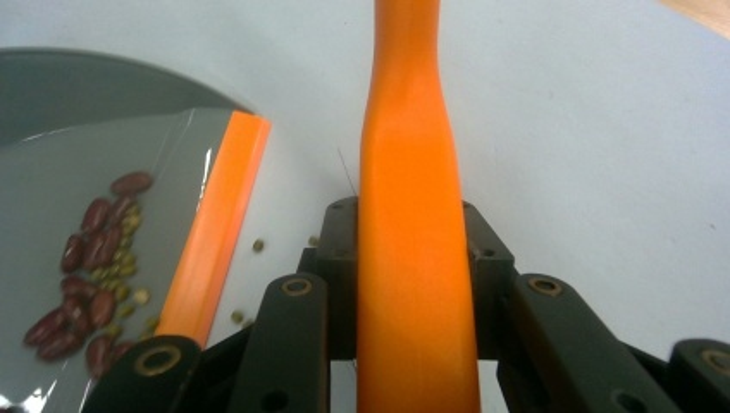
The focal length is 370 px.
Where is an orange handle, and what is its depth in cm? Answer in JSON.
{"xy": [414, 198], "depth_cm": 8.3}
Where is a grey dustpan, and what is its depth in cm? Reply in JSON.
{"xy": [78, 162], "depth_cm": 16.3}
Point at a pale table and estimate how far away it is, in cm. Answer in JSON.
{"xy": [594, 147], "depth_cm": 16.4}
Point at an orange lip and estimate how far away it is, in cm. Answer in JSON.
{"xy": [214, 233], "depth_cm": 14.6}
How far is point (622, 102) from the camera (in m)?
0.173
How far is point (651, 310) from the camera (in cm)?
13.6
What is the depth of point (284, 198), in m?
0.155
